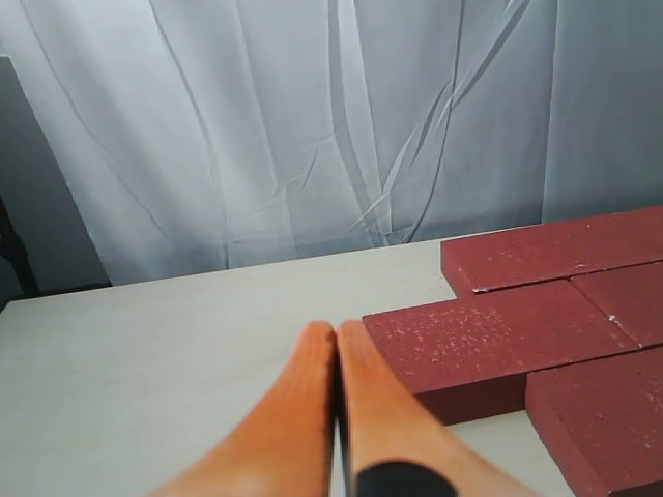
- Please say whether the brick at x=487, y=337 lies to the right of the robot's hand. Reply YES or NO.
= YES
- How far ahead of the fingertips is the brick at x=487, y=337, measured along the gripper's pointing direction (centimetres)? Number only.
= 33.9
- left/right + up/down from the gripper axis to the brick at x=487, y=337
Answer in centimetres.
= right: 15.6 / down: 21.1
